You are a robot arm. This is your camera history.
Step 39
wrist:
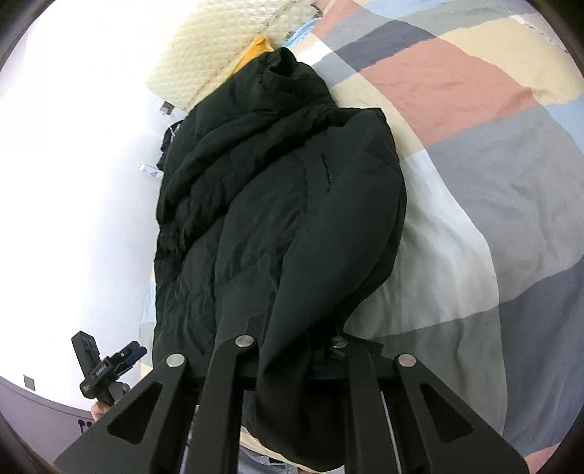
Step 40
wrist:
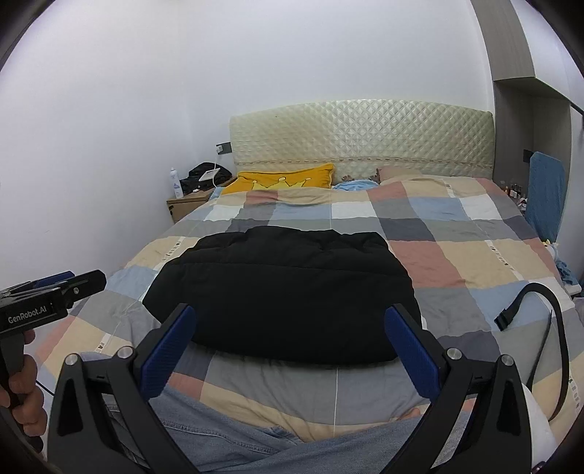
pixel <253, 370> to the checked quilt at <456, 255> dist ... 0.654 meters.
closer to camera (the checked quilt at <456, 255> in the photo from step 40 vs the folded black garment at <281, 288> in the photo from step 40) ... The folded black garment.
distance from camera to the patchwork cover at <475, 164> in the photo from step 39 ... 0.149 meters.
